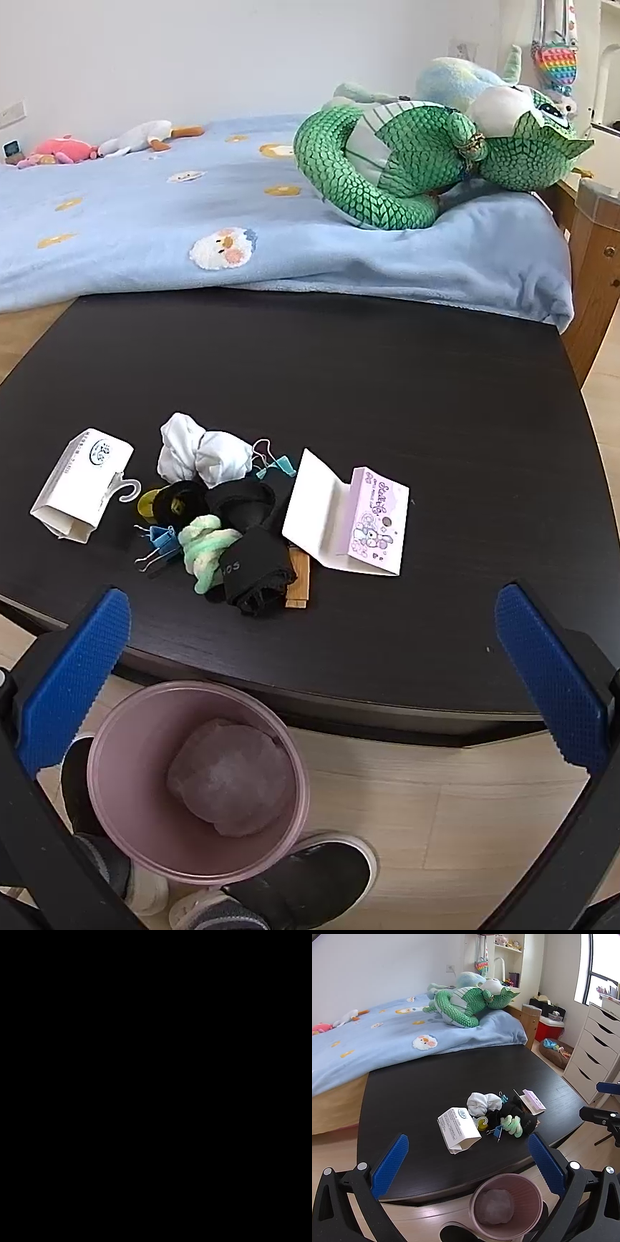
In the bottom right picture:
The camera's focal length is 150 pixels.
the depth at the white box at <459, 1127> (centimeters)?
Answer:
22.1 cm
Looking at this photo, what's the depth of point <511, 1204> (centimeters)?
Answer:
40.2 cm
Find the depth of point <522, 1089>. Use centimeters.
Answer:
35.7 cm
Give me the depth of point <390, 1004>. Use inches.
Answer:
42.4 in
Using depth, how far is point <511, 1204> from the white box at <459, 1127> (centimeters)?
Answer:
46.0 cm
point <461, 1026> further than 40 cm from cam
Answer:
Yes
